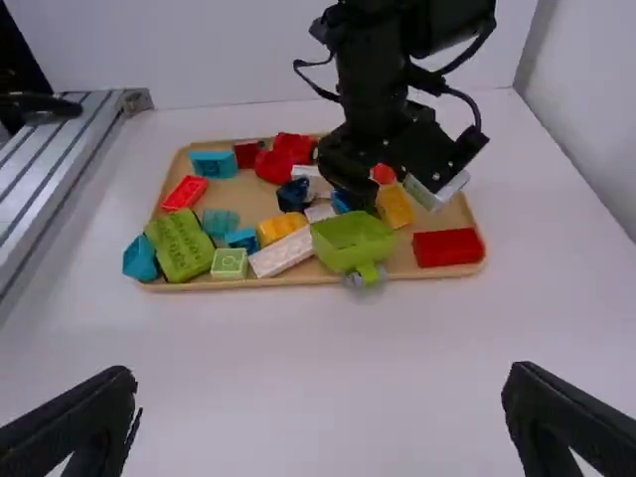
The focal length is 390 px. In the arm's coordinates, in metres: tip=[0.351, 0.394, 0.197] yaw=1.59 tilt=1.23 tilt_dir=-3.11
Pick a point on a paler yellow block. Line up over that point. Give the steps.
Paler yellow block: pixel (272, 229)
Spot straight below the gripper: below the picture
Gap right in the picture ≈ -0.061 m
Gap up in the picture ≈ 0.273 m
Picture right, in the arm's axes = (cos(yaw), sin(yaw)) = (cos(1.59), sin(1.59)) = (-0.019, 1.000)
Picture up, in the arm's axes = (-sin(yaw), cos(yaw)) = (-1.000, -0.019)
Move = gap right · picture right + gap up · picture up = -0.061 · (-0.019, 1.000) + 0.273 · (-1.000, -0.019) = (-0.272, -0.066) m
Target = tip + move = (0.351, 0.394) + (-0.272, -0.066) = (0.079, 0.328) m
Distance to move = √((-0.272)² + (-0.066)²) = 0.280 m
Lined up before moving (within 0.02 m)? 0.280 ≥ 0.02, so no
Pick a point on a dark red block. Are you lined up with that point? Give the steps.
Dark red block: pixel (460, 245)
Spot straight below the gripper: below the picture
Gap right in the picture ≈ 0.136 m
Gap up in the picture ≈ 0.236 m
Picture right, in the arm's axes = (cos(yaw), sin(yaw)) = (cos(1.59), sin(1.59)) = (-0.019, 1.000)
Picture up, in the arm's axes = (-sin(yaw), cos(yaw)) = (-1.000, -0.019)
Move = gap right · picture right + gap up · picture up = 0.136 · (-0.019, 1.000) + 0.236 · (-1.000, -0.019) = (-0.239, 0.132) m
Target = tip + move = (0.351, 0.394) + (-0.239, 0.132) = (0.112, 0.526) m
Distance to move = √((-0.239)² + 0.132²) = 0.273 m
Lined up (within 0.02 m)? 0.273 ≥ 0.02, so no
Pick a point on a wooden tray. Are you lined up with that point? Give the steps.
Wooden tray: pixel (245, 194)
Spot straight below the gripper: below the picture
Gap right in the picture ≈ -0.105 m
Gap up in the picture ≈ 0.357 m
Picture right, in the arm's axes = (cos(yaw), sin(yaw)) = (cos(1.59), sin(1.59)) = (-0.019, 1.000)
Picture up, in the arm's axes = (-sin(yaw), cos(yaw)) = (-1.000, -0.019)
Move = gap right · picture right + gap up · picture up = -0.105 · (-0.019, 1.000) + 0.357 · (-1.000, -0.019) = (-0.355, -0.112) m
Target = tip + move = (0.351, 0.394) + (-0.355, -0.112) = (-0.004, 0.282) m
Distance to move = √((-0.355)² + (-0.112)²) = 0.372 m
Lined up (within 0.02 m)? 0.372 ≥ 0.02, so no
